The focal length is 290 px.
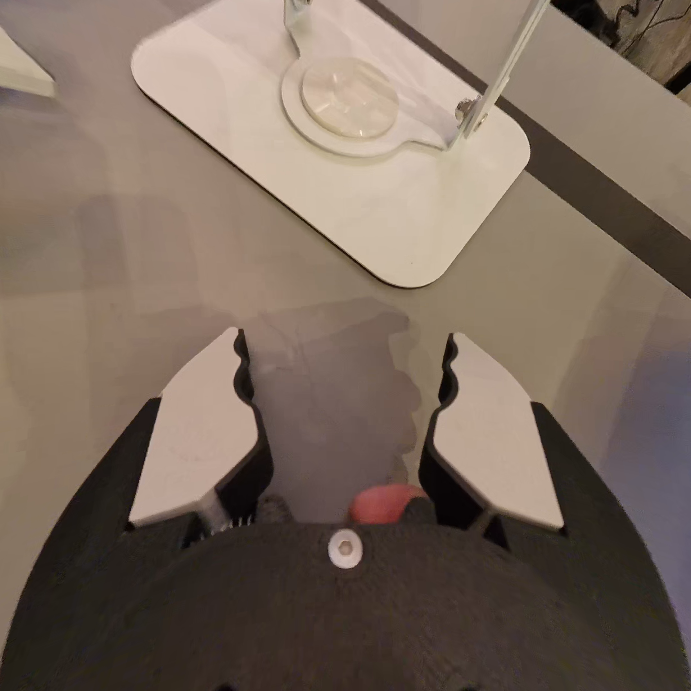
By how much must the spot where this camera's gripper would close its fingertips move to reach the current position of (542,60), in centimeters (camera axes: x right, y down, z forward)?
(16.2, -22.7, 9.4)

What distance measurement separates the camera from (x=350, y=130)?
17.6cm

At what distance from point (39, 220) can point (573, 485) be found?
23.6cm

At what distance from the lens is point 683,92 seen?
1613mm

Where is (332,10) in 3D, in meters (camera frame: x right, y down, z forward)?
(-0.009, -0.240, 0.208)

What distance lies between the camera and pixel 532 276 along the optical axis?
0.597 feet

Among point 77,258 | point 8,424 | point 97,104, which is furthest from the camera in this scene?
point 97,104

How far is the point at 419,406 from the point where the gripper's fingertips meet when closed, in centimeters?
5.5

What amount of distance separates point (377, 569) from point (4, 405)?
0.546ft

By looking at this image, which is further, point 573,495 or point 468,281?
point 468,281

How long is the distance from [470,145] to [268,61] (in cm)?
14.4

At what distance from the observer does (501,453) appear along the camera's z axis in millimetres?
71

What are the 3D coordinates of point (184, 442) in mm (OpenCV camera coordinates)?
(-40, 24, 73)

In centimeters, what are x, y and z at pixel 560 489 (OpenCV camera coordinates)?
(4.7, 3.2, 6.3)

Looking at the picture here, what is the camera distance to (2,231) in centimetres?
13.9

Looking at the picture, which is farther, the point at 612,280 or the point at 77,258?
the point at 612,280

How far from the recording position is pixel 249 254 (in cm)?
15.6

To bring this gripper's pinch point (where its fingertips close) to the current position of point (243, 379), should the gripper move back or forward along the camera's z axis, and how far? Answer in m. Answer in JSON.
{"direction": "back", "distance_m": 0.045}

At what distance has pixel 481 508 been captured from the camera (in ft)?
0.202

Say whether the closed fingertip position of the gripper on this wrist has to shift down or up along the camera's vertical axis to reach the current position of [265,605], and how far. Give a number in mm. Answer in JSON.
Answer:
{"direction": "down", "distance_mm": 47}

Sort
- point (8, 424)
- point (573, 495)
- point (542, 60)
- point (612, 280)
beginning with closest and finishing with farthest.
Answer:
1. point (573, 495)
2. point (8, 424)
3. point (612, 280)
4. point (542, 60)

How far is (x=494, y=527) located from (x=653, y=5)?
338.5 centimetres

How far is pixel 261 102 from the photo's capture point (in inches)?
7.08

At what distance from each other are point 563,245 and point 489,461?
0.624ft

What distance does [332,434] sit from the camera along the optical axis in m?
0.140

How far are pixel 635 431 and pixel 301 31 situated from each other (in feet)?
1.064
